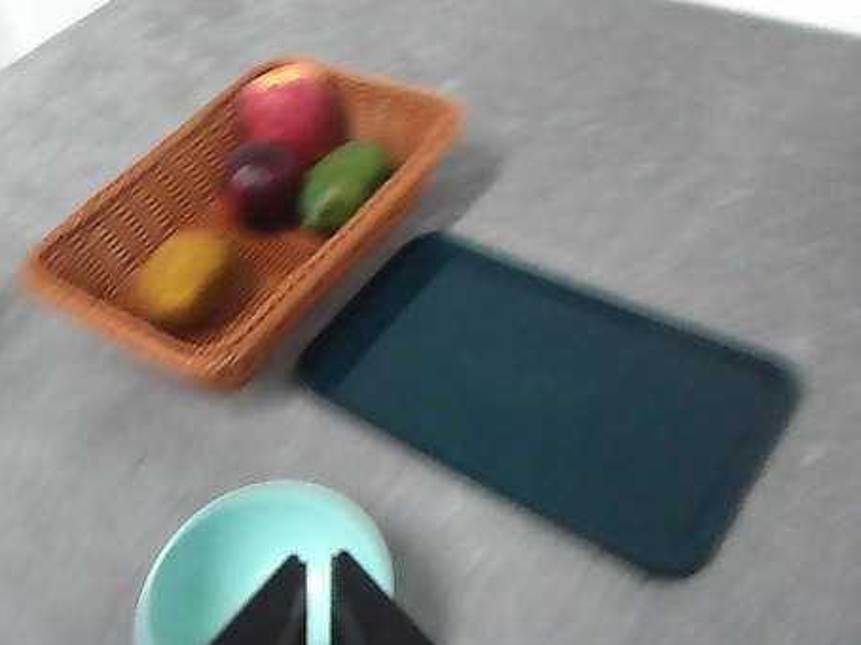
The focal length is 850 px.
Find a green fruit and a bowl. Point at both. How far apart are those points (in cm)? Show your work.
Green fruit: pixel (351, 171), depth ≈ 58.5 cm
Bowl: pixel (234, 541), depth ≈ 44.3 cm
Gap in the image plane ≈ 23.6 cm
Depth gap = 58.5 − 44.3 = 14.2 cm
Distance = √(gap in the image plane² + depth gap²) = √(23.6² + 14.2²) = 27.5 cm
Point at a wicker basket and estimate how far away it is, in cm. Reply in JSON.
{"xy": [82, 266], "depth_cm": 60.0}
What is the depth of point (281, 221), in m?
0.617
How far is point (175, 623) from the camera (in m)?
0.417
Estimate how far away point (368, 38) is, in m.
0.805
